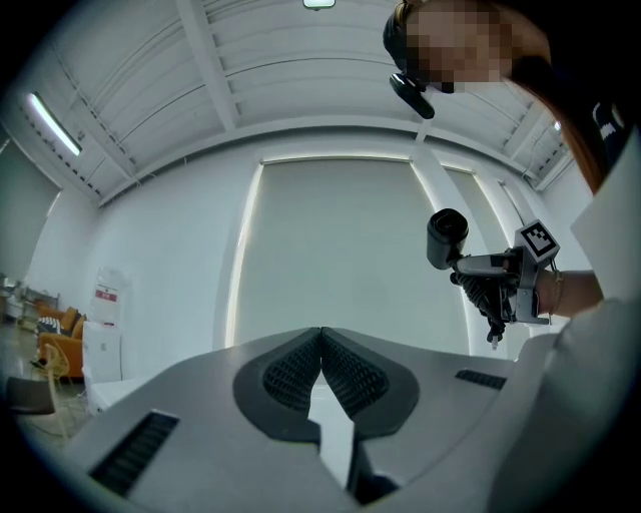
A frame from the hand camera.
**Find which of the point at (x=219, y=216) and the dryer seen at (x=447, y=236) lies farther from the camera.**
point at (x=219, y=216)

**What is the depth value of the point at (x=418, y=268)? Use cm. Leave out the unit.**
97.3

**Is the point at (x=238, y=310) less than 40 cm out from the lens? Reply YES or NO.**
NO

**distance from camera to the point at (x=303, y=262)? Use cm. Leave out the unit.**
101.1

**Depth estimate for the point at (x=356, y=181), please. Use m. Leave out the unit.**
1.320

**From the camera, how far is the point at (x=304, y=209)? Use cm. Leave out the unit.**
119.2

